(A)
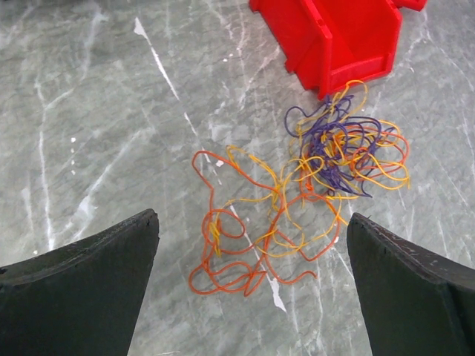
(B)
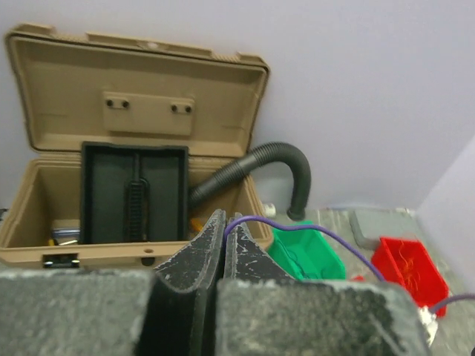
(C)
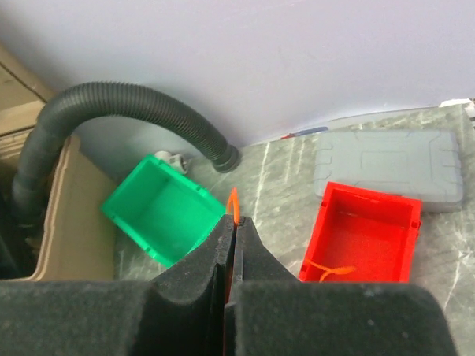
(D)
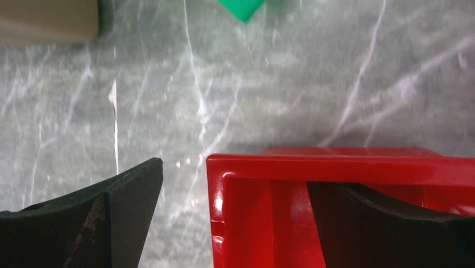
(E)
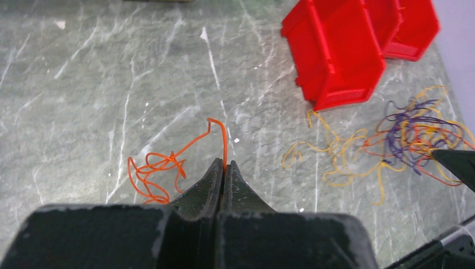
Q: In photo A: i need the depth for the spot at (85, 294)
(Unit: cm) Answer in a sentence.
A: Along the camera's viewing axis, the spot at (85, 294) is 9.2 cm out.
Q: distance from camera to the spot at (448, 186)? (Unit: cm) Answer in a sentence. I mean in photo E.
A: The camera depth at the spot at (448, 186) is 50.1 cm.
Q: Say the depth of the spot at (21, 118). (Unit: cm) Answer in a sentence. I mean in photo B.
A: Along the camera's viewing axis, the spot at (21, 118) is 62.2 cm out.
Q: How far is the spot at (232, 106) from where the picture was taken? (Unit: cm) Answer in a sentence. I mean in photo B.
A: The range from the camera to the spot at (232, 106) is 68.7 cm.
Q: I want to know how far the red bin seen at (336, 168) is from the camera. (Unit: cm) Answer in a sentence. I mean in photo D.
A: Measured from the camera, the red bin seen at (336, 168) is 9.8 cm away.
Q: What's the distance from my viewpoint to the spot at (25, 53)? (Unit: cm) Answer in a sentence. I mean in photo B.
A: The depth of the spot at (25, 53) is 52.7 cm.
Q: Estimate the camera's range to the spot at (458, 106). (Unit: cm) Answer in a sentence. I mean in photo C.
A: The distance from the camera to the spot at (458, 106) is 54.4 cm.
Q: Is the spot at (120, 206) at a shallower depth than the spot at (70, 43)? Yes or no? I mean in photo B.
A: No.
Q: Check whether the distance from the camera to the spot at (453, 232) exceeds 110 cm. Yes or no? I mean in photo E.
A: No.
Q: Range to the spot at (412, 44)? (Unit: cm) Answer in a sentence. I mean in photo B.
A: The distance between the lens and the spot at (412, 44) is 65.5 cm.
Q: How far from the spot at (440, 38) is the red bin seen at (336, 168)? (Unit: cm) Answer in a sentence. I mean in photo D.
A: Taking depth into account, the red bin seen at (336, 168) and the spot at (440, 38) are 11.3 cm apart.
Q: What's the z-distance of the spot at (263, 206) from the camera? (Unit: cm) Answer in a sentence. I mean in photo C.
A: The distance from the camera to the spot at (263, 206) is 55.9 cm.
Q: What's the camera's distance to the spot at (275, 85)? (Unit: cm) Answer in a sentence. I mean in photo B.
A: Looking through the camera, the spot at (275, 85) is about 67.2 cm away.
